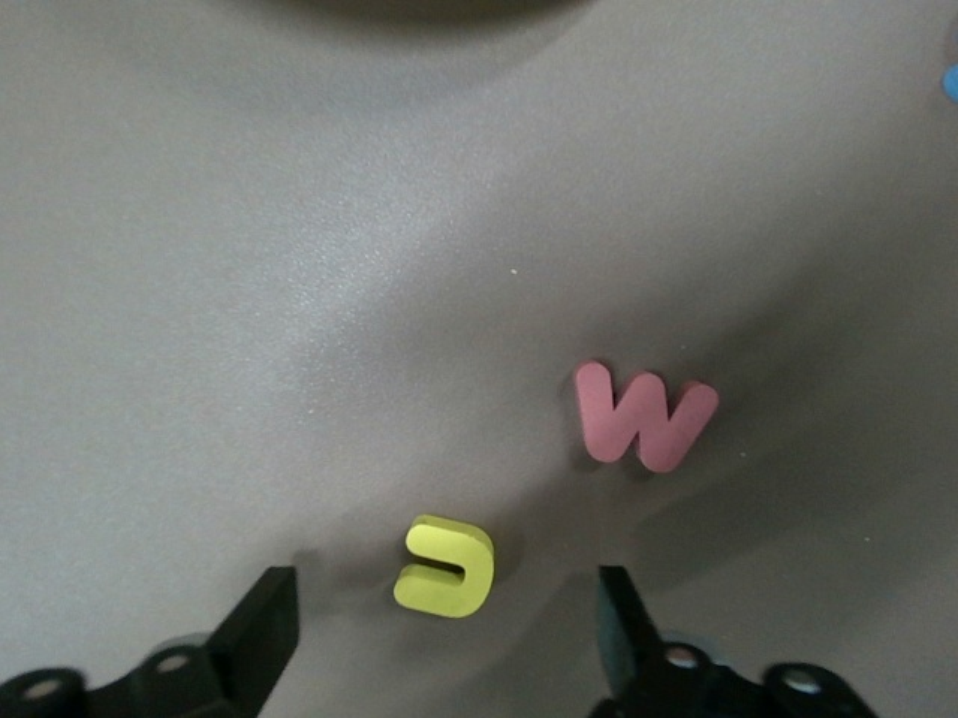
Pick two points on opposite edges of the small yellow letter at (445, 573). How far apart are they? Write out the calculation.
Actual size ≈ 2.5 cm
Opposite edges: (436, 613), (457, 523)
Size in the image = √((457 - 436)² + (613 - 523)²) = 92 px
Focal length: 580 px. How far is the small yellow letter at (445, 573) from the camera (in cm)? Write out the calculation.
Depth = focal length · actual size / size in the image = 580 · 2.5 / 92 = 15.8 cm
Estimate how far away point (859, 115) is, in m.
0.14
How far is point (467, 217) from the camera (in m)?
0.15
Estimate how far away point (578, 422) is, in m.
0.15
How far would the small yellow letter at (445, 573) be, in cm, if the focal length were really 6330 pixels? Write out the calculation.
Depth = focal length · actual size / size in the image = 6330 · 2.5 / 92 = 172.0 cm
